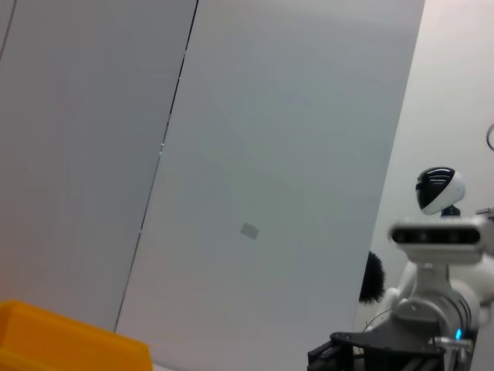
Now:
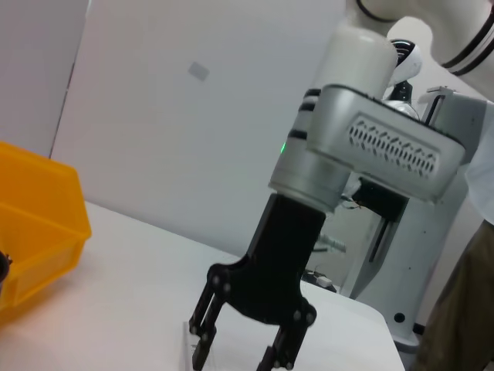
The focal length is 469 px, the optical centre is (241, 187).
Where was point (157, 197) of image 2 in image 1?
[217, 354]
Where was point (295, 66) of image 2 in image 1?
[338, 219]
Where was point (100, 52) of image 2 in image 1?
[162, 222]
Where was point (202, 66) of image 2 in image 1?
[252, 226]
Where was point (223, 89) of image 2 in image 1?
[273, 244]
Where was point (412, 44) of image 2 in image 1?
[452, 170]
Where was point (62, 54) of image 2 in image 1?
[130, 227]
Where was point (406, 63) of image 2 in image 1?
[449, 189]
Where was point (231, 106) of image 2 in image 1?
[282, 259]
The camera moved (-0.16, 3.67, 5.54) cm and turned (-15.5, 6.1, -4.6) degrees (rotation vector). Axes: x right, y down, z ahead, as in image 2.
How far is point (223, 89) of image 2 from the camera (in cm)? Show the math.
Match in image 1: (273, 244)
Lens distortion: small
Corrected for the turn = (273, 244) rotated by (15.5, -6.1, 4.6) degrees = (223, 117)
Disparity in y = 117 - 89 = 28 px
Pixels from centre = 117 - 187 = -70 px
Depth = (focal length × move down - pixels from centre × move ahead) / disparity = (469 × 3.67 - (-70) × 5.54) / 28 = (1721.23 - (-387.8)) / 28 = 2109.03 / 28 = 75.3 cm
